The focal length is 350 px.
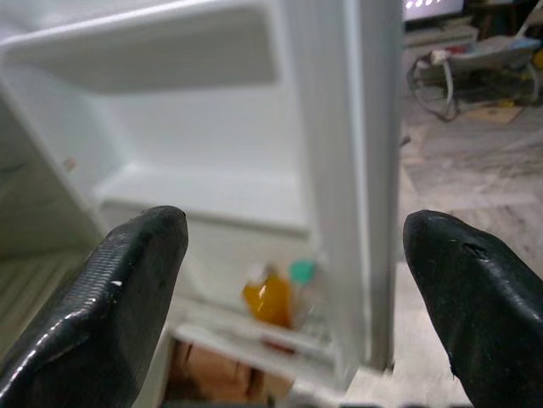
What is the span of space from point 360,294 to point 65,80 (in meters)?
0.46

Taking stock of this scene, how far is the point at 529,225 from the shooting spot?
1.06 meters

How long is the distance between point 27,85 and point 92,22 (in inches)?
5.52

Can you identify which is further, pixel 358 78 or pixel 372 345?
pixel 372 345

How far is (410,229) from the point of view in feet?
0.33

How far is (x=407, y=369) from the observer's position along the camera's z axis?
31.77 inches

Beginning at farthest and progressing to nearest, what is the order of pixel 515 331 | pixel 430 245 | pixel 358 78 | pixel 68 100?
pixel 68 100
pixel 358 78
pixel 430 245
pixel 515 331

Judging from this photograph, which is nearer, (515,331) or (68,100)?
(515,331)

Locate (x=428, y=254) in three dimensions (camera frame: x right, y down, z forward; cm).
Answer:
(4.0, 1.3, 8.9)

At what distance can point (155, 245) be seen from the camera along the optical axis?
0.251 feet

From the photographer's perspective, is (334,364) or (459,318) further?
(334,364)

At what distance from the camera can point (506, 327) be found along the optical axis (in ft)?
0.20

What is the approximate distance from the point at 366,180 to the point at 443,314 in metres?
0.26

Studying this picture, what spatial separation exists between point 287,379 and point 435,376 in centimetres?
34.2

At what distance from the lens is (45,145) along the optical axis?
0.40 m

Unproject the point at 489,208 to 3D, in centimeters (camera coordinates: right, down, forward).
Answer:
(73.0, 1.2, 115.4)

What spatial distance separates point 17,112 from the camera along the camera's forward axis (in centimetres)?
37.1

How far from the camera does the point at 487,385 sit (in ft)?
0.22

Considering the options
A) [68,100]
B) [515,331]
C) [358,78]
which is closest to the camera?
[515,331]

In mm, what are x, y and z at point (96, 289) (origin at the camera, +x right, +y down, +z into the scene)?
(-31, 15, 60)

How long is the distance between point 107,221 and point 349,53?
38.9cm

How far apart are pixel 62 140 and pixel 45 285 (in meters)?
0.26

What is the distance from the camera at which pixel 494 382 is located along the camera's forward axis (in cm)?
6.5
